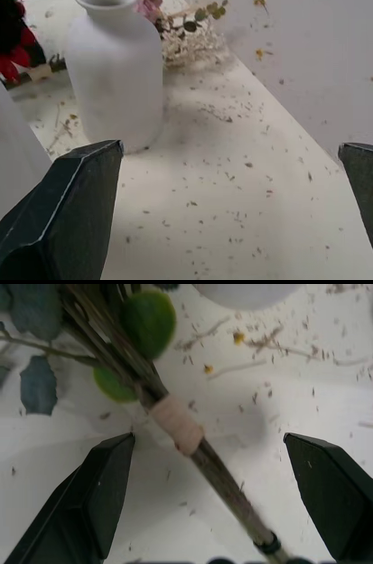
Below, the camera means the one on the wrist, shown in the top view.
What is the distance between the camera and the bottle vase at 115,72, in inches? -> 10.2
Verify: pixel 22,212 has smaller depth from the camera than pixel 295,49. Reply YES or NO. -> YES
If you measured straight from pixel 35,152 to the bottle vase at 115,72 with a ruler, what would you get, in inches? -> 3.2
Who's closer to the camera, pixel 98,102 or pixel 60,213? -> pixel 60,213
